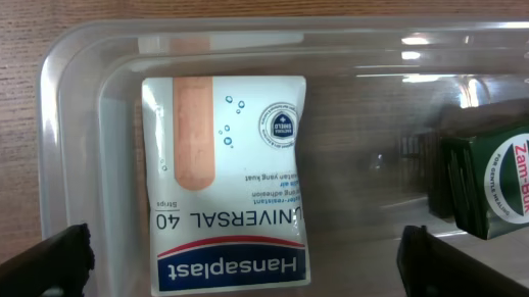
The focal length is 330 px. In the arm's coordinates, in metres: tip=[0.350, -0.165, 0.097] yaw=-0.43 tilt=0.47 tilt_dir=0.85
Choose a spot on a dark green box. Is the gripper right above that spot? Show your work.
Dark green box: at (501, 156)
Where the gripper would land: (225, 193)
Gap right in the picture: about 0.165 m
Gap up in the picture: about 0.015 m
Picture right, in the arm's axes = (cos(yaw), sin(yaw)) = (cos(-0.43), sin(-0.43)) = (0.909, -0.417)
Picture up, in the arm's axes = (-sin(yaw), cos(yaw)) = (0.417, 0.909)
Move = gap right * picture right + gap up * picture up = 0.165 * (0.909, -0.417) + 0.015 * (0.417, 0.909) = (0.156, -0.055) m
New position = tip + move = (0.350, -0.165) + (0.156, -0.055) = (0.506, -0.220) m
Distance to move = sqrt(0.156^2 + (-0.055)^2) = 0.165 m
Lined up (within 0.02 m)? 0.165 >= 0.02, so no
